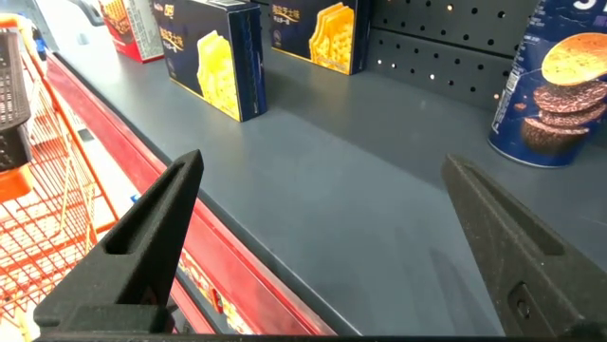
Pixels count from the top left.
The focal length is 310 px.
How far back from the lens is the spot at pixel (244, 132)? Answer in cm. 32.1 cm.
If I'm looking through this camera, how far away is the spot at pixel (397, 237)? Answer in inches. 8.6 in.
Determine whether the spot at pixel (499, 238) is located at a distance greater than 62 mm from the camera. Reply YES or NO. YES.
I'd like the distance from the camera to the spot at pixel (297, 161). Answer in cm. 28.4 cm.
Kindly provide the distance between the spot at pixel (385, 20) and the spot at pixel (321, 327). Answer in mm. 385 mm.
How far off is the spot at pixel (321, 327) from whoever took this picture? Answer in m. 0.167 m.
